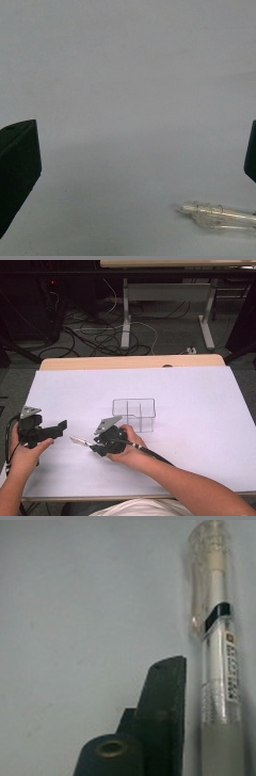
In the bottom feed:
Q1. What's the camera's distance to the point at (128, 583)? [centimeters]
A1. 15.5cm.

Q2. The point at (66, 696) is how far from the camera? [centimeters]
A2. 13.1cm.

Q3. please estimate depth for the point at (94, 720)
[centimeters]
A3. 12.4cm.

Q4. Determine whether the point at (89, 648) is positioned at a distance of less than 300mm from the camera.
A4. Yes.

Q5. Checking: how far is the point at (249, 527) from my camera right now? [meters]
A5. 0.160m.

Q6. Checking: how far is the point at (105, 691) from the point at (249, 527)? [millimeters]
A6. 95mm.

